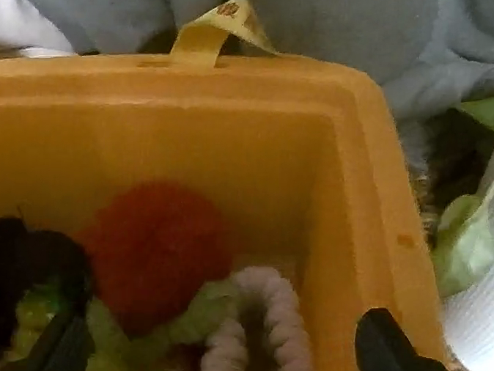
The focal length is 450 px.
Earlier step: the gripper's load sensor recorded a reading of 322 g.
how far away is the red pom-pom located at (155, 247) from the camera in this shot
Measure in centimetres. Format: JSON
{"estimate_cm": 20.7}
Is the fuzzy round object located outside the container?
No, it is inside.
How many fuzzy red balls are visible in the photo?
There is one fuzzy red ball visible.
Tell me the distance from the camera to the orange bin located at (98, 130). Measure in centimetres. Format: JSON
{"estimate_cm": 21.2}
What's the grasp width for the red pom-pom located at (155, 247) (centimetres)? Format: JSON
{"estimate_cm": 7.2}
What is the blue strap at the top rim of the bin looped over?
The strap is yellow, not blue; it is looped over the rim.
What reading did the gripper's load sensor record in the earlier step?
The gripper's load sensor recorded a reading of 322 g.
